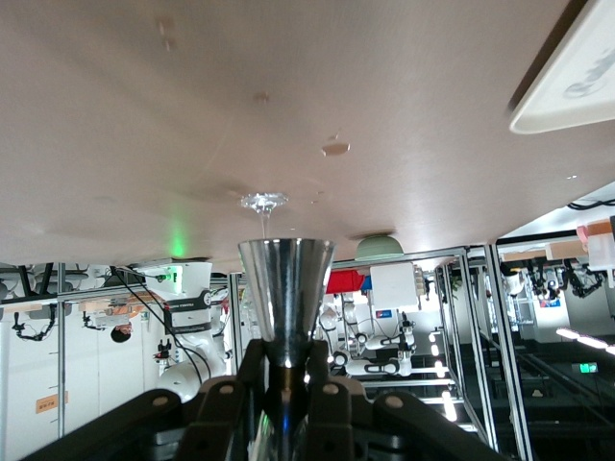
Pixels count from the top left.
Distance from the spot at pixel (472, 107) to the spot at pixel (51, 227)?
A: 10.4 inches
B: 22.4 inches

B

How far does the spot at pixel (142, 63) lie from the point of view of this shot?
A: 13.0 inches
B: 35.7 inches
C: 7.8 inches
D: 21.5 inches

C

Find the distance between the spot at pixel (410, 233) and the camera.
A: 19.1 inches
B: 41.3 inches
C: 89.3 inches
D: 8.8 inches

B

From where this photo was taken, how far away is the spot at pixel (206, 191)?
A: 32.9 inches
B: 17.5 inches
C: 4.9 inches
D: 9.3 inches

B

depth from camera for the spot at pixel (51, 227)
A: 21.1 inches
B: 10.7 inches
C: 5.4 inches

A

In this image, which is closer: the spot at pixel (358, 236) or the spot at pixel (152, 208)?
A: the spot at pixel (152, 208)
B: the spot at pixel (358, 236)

A

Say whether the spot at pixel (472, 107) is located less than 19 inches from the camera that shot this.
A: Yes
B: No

A

